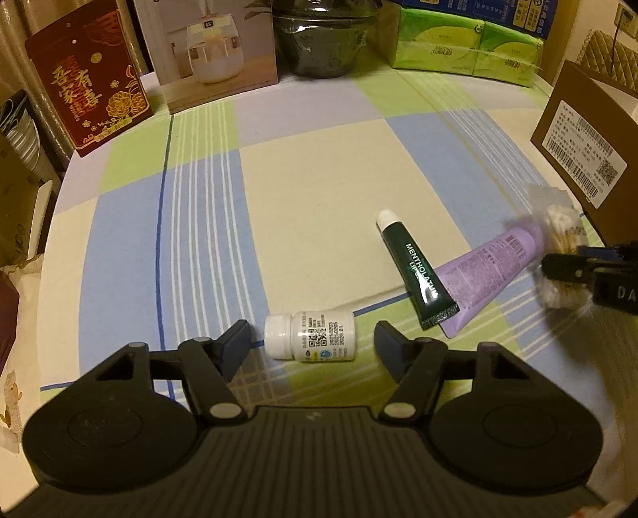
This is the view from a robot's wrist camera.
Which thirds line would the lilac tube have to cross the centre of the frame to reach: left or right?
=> Left
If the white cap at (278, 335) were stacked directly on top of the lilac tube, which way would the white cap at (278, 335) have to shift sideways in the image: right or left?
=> Right
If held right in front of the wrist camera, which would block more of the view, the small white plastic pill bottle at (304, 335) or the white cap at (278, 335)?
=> The small white plastic pill bottle
